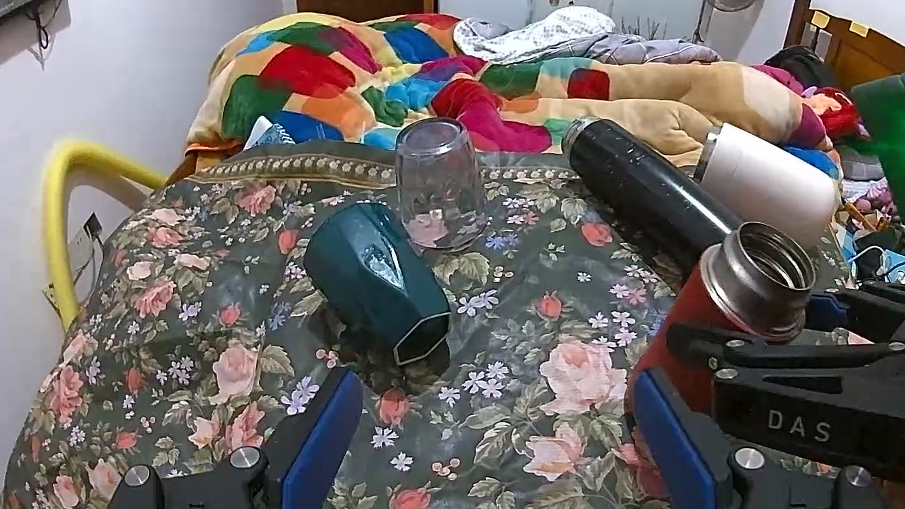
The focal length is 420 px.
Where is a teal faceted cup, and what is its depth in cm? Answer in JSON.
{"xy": [381, 281], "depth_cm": 22.2}
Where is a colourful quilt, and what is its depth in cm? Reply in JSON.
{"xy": [375, 78], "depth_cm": 73.4}
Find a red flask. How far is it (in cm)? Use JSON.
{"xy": [734, 301], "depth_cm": 14.3}
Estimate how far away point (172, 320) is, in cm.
28.2
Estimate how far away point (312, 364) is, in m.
0.24
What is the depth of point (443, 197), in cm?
29.6
